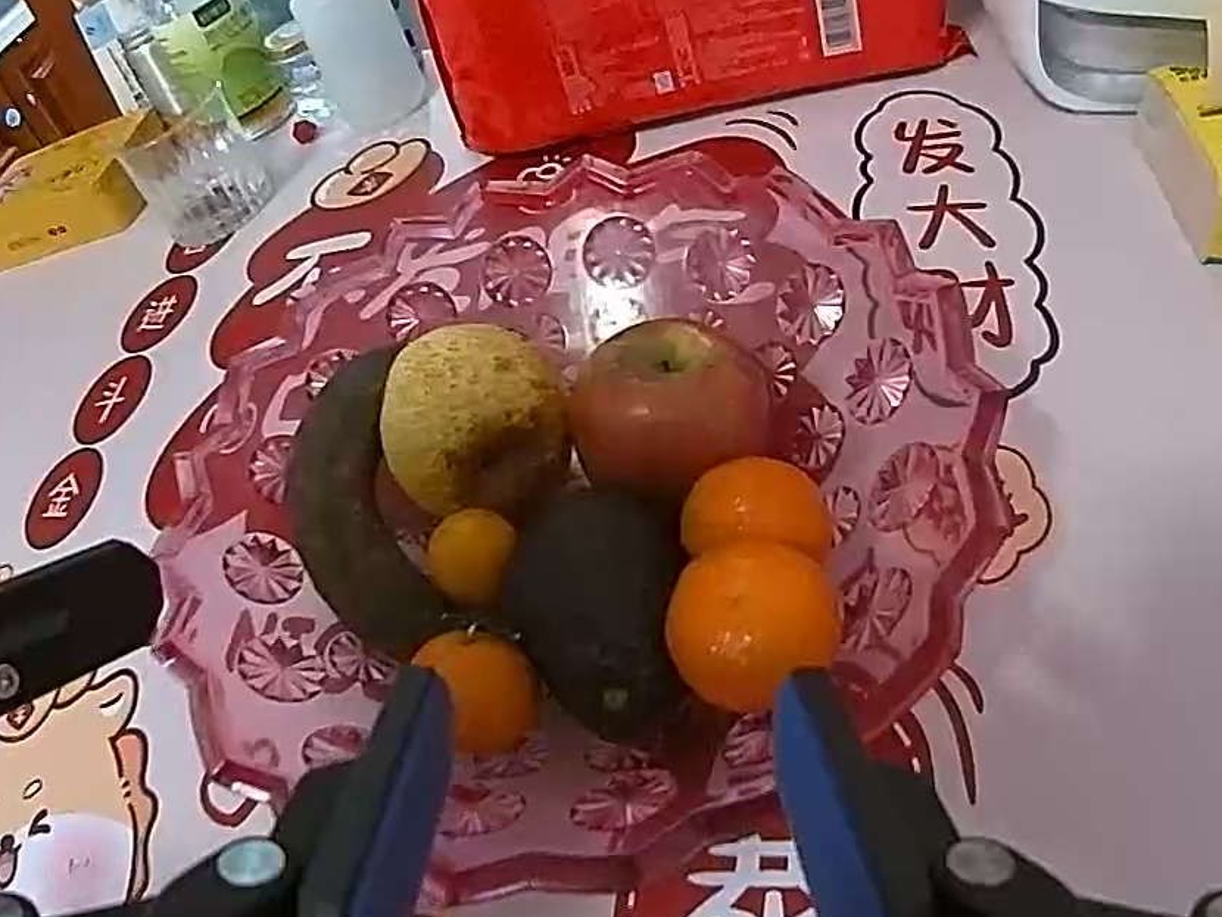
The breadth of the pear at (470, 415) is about 63 millimeters.
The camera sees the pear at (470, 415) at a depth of 282 millimeters.
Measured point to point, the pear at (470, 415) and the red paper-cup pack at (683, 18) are 267 millimeters apart.
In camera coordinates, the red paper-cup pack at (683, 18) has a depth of 423 millimeters.
